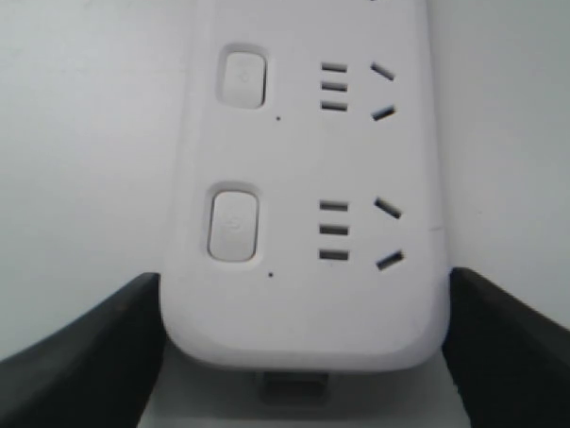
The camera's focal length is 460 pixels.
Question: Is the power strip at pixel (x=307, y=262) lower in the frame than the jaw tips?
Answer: no

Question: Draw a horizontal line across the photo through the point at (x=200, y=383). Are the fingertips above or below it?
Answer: above

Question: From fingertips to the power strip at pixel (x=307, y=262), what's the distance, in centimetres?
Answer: 1.8 centimetres

